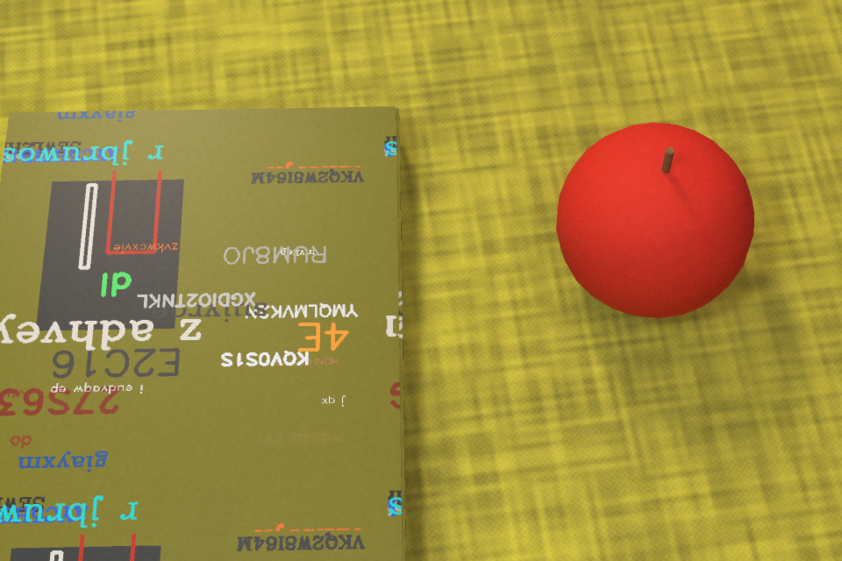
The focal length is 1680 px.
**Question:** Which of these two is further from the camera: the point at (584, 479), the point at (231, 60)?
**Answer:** point at (231, 60)

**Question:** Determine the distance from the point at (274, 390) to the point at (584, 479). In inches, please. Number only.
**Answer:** 3.8

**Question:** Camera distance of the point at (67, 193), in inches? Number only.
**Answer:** 21.1

